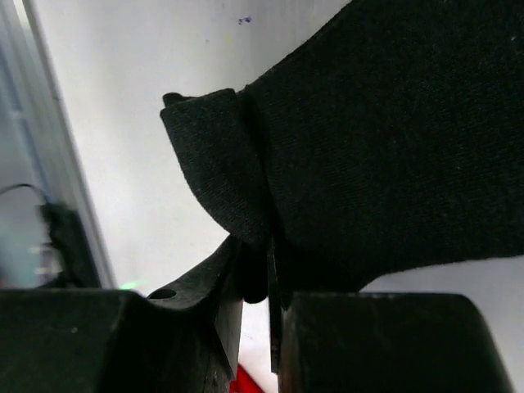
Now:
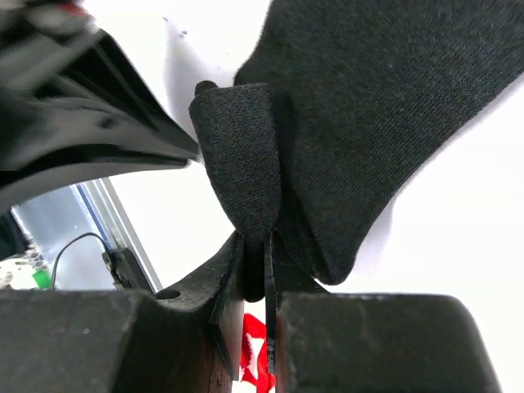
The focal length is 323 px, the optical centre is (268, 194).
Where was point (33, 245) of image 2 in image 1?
out of view
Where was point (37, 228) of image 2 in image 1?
out of view
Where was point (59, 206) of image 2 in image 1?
out of view
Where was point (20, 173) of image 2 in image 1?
out of view
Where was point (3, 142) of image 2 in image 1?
out of view
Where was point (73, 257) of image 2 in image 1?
out of view
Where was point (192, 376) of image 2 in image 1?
on the gripper
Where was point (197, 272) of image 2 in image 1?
on the gripper
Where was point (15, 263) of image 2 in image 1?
out of view
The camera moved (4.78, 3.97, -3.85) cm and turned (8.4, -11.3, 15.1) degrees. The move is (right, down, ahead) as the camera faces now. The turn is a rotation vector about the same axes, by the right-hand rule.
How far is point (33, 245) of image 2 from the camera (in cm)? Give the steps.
Same point in image 1: out of view, so can't triangulate
Depth ~ 70.0 cm
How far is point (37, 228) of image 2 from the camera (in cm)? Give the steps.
Same point in image 1: out of view, so can't triangulate
Depth ~ 60.6 cm
